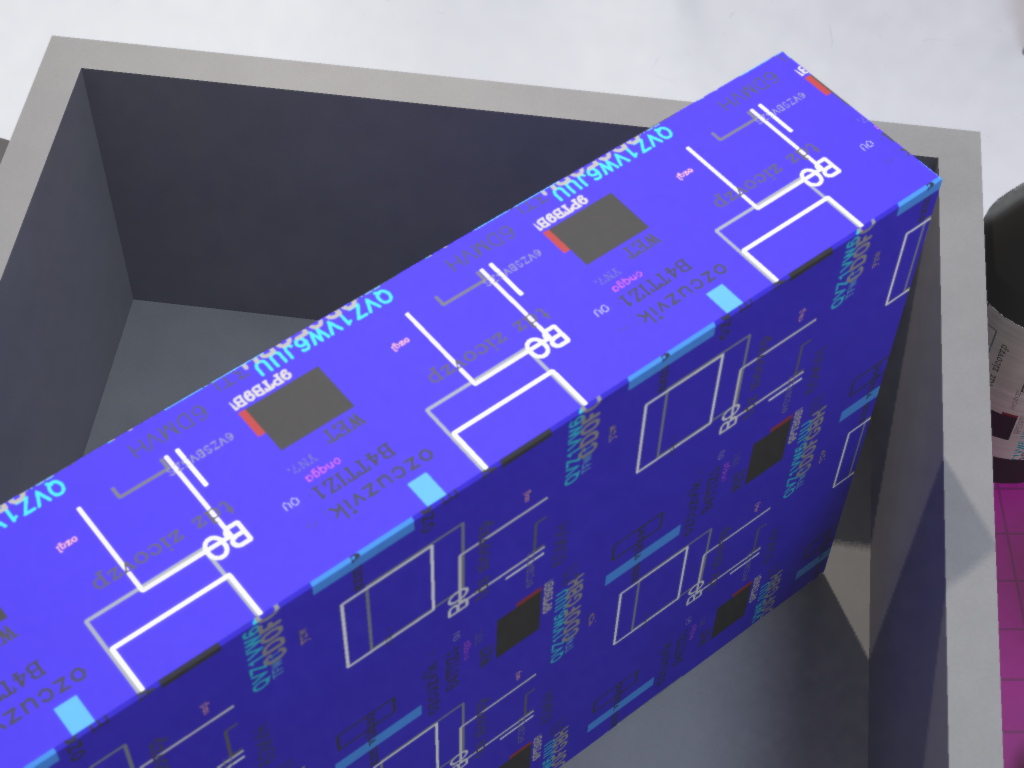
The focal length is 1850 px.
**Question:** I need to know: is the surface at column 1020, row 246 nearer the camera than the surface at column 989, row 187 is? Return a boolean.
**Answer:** true

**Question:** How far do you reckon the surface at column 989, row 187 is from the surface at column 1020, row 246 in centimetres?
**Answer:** 127.4cm

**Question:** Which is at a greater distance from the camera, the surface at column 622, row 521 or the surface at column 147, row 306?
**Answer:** the surface at column 147, row 306

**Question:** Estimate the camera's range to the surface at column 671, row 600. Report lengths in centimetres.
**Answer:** 54.3cm

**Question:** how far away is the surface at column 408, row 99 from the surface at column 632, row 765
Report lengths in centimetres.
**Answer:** 22.1cm

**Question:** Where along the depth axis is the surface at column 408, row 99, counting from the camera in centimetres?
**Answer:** 58.8cm

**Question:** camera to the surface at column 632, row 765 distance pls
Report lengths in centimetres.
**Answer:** 57.9cm

